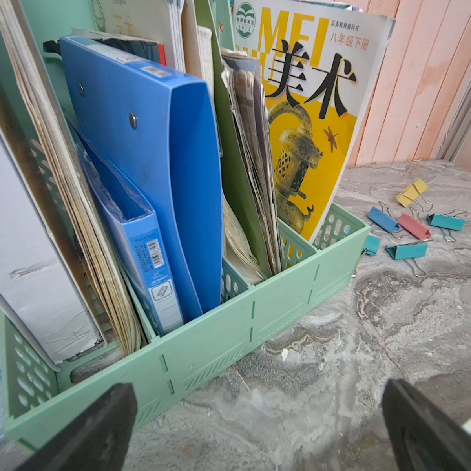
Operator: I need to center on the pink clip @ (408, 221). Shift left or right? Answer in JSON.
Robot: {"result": "right"}
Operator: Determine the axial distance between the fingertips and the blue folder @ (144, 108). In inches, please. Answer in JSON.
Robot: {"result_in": 3.3}
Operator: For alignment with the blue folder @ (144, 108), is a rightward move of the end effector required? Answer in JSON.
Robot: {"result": false}
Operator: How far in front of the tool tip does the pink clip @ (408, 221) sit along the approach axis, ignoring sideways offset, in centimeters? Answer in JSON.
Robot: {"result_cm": 34.5}
